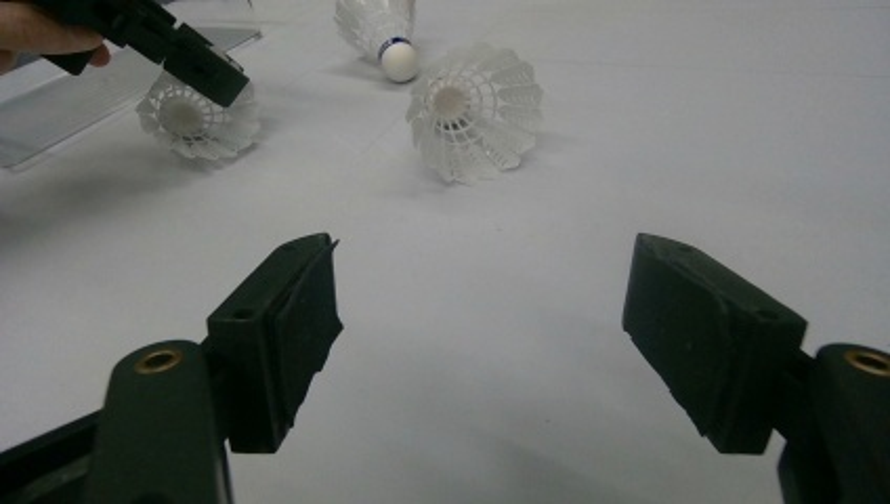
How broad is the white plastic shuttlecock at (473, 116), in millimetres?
63 mm
